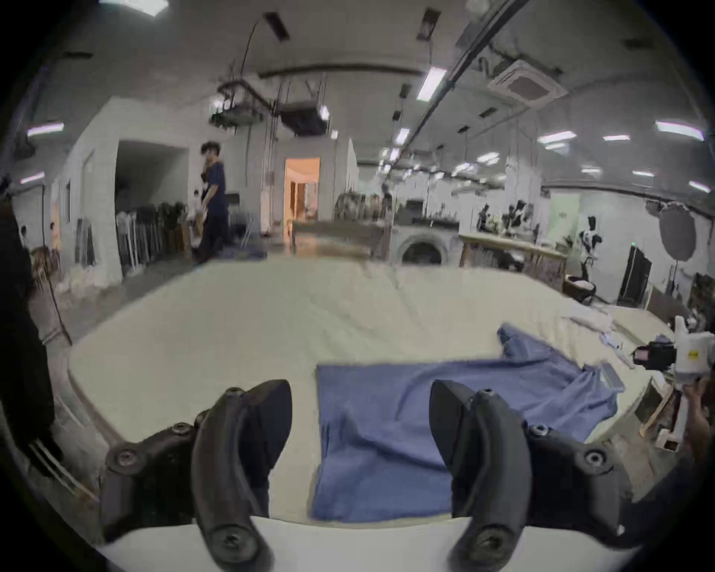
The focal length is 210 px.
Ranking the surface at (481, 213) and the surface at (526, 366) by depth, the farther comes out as the surface at (481, 213).
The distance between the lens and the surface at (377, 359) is 0.43 m.
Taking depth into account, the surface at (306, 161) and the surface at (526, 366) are 7.09 m apart.
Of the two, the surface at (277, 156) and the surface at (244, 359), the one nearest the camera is the surface at (244, 359).
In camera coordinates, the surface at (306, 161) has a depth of 5.78 m.
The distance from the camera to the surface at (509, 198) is 5.35 m.
